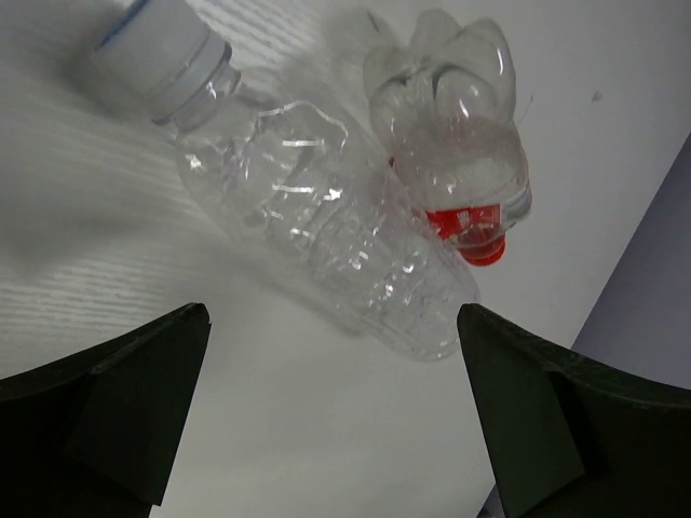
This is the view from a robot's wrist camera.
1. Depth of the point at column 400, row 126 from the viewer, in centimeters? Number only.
17.9
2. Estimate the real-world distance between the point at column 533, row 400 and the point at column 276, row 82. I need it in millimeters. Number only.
149
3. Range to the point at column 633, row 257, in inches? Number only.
21.6
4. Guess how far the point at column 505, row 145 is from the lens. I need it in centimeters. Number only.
18.7
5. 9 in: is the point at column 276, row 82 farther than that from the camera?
no
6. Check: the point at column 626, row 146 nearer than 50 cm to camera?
yes
